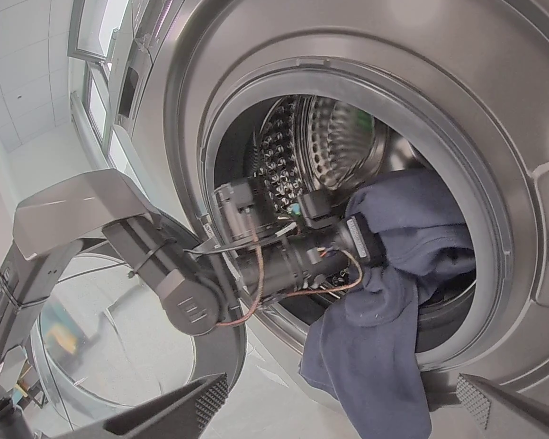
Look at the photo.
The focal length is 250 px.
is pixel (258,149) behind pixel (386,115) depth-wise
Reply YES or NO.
YES
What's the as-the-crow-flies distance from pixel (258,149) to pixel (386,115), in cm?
19.7
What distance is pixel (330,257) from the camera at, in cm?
23.6
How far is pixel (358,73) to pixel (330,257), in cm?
16.7
